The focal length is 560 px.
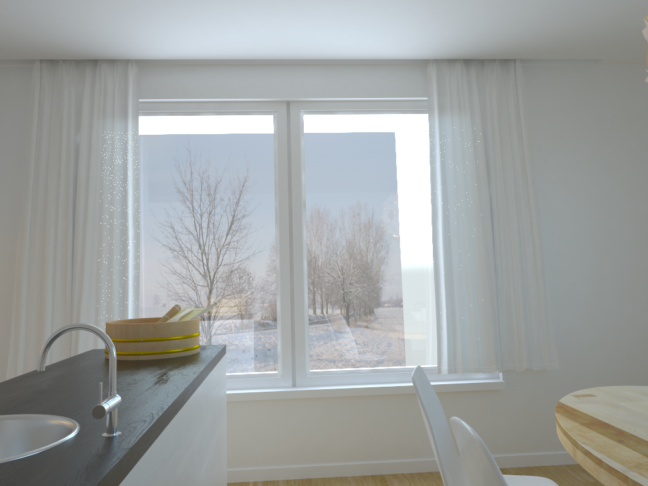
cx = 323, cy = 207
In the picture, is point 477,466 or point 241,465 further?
point 241,465

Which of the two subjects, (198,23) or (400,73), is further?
(400,73)

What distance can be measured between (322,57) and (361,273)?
1473 mm

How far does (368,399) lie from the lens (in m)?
3.60

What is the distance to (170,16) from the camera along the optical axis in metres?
3.11

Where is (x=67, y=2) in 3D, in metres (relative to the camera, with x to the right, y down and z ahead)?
(-1.34, -1.07, 2.92)

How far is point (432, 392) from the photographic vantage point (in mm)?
2192

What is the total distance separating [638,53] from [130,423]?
3.98m

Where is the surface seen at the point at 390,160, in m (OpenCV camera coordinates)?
(0.46, -0.33, 3.91)

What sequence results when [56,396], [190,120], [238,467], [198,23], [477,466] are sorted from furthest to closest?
[190,120]
[238,467]
[198,23]
[56,396]
[477,466]

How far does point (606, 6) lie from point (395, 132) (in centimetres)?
147

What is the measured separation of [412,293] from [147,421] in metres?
2.79

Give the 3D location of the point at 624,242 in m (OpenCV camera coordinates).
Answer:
(2.06, 0.24, 3.85)

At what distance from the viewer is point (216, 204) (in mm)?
3786

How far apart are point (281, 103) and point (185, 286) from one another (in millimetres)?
1404

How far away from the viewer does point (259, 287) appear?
3736 millimetres

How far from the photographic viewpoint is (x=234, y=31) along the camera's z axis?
3.32m

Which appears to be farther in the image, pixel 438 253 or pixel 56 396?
pixel 438 253

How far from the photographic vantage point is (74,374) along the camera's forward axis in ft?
6.00

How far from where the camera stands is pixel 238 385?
362 cm

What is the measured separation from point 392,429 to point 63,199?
2.57m

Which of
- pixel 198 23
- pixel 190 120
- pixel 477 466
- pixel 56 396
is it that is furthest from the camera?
pixel 190 120

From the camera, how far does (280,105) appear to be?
3.87 metres
